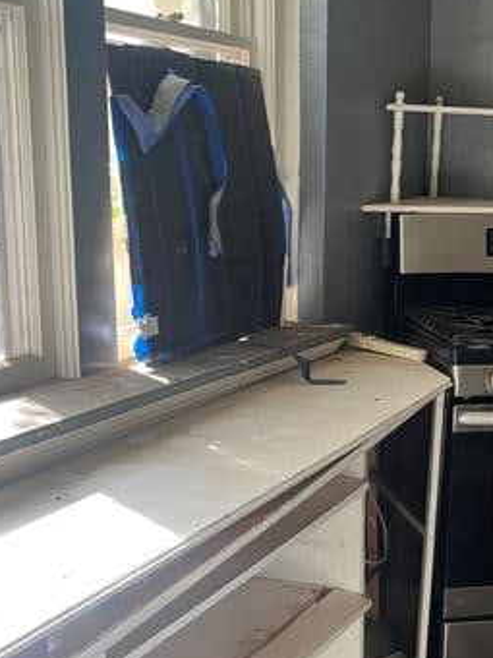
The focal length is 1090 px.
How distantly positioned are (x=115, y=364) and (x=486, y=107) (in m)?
1.79

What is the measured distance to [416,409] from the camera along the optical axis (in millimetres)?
2280

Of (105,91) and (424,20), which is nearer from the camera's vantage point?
(105,91)

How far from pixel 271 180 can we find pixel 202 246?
1.01ft

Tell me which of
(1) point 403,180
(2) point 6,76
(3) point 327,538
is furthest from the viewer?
(1) point 403,180

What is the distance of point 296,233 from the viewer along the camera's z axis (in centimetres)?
289

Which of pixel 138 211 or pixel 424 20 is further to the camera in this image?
pixel 424 20

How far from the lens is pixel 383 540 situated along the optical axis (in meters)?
2.88

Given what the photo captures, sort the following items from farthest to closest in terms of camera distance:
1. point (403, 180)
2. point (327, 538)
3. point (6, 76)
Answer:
point (403, 180) → point (327, 538) → point (6, 76)

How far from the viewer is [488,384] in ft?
8.19

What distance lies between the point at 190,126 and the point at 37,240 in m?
0.43

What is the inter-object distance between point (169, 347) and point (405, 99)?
144 cm

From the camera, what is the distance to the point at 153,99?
2.21 meters

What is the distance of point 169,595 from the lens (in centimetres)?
141

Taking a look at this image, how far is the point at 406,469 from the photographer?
2763 millimetres

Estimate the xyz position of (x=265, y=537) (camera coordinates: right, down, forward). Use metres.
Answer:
(0.03, 0.37, 1.94)

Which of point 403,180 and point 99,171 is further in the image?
point 403,180

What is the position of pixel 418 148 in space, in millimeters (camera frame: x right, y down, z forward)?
(536, -558, 3418)

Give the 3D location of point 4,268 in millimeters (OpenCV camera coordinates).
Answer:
(-424, -104, 2007)

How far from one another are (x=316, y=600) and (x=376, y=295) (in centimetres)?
118

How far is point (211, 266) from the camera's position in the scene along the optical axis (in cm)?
233

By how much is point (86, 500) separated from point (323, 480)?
1.79 ft

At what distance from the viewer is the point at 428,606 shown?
258cm
